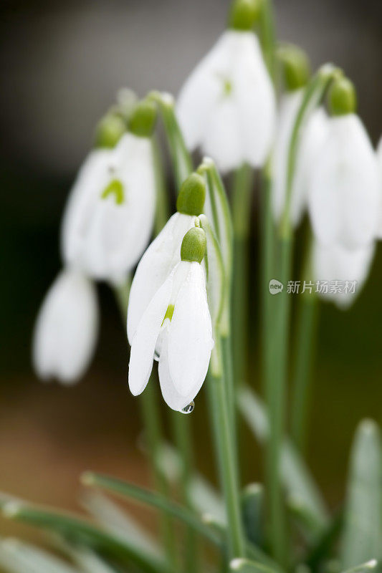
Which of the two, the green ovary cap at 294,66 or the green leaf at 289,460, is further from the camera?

The green leaf.

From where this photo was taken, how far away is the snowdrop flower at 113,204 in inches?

6.0 inches.

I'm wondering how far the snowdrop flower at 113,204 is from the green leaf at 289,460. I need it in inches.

2.8 inches.

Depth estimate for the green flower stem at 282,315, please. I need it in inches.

6.5 inches.

